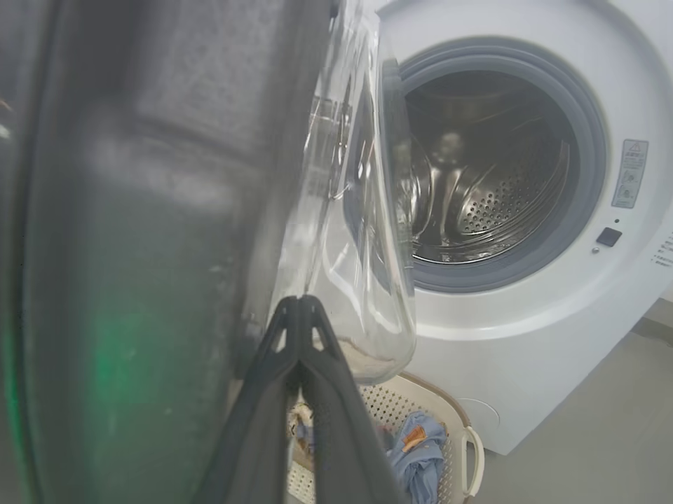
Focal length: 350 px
In camera coordinates, point (647, 115) has a depth of three hundred eighty-one millimetres.
Seen from the camera, point (523, 289) lies further off than point (572, 64) by about one hundred thirty-six millimetres.
Point (468, 145) appears at a camera distance of four hundred sixty-eight millimetres.
Point (662, 246) is at a depth of four hundred twenty-seven millimetres.
Seen from the camera, point (488, 249) lies at a depth of five hundred eighteen millimetres.
Relative to the camera, point (606, 163) sits at a depth of four hundred sixteen millimetres.
The distance separating point (606, 163) and point (488, 249) is roughly one hundred seventy millimetres.
